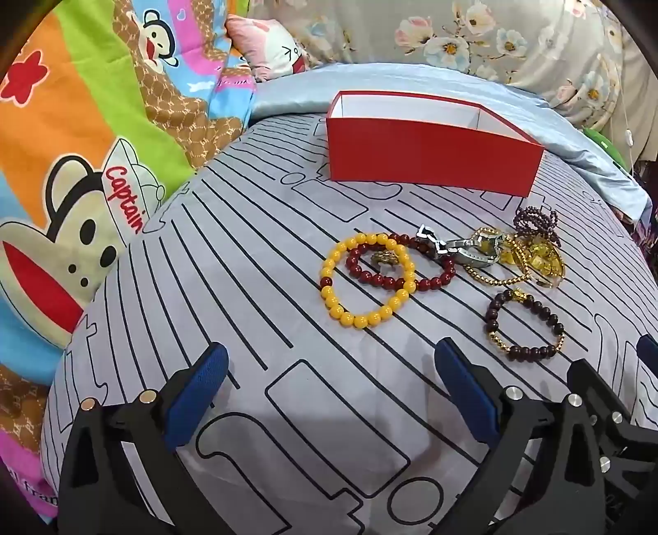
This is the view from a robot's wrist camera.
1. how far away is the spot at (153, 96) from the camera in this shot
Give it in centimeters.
26.6cm
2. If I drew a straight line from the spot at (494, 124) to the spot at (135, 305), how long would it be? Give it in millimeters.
459mm
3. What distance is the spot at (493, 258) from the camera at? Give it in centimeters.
15.0cm
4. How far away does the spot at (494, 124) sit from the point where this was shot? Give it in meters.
0.259m
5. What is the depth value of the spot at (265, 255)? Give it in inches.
7.0in
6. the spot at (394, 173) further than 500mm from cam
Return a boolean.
False
